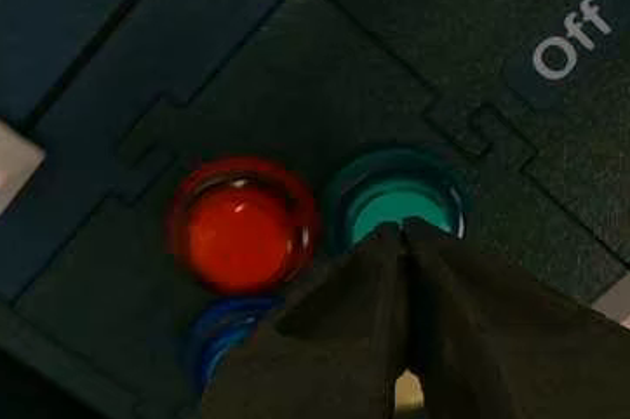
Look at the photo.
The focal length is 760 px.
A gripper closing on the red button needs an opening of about 3.1 cm.
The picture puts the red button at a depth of 15.5 cm.
